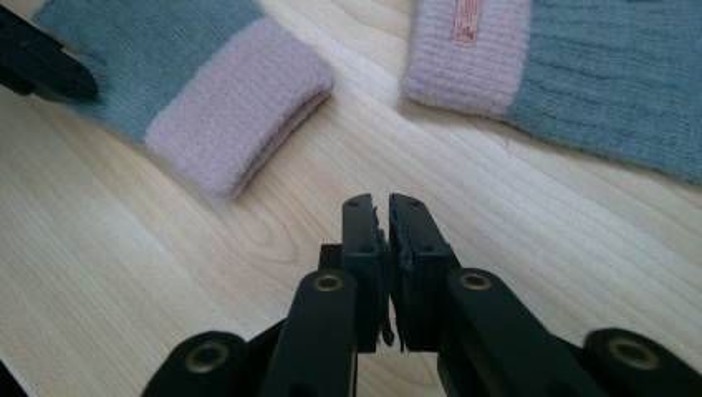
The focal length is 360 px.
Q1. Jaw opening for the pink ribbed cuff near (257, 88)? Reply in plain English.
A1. I'd say 50 mm.

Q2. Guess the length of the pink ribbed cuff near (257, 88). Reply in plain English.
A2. Around 78 mm long.

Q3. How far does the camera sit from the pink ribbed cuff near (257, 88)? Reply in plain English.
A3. It's about 159 mm away.

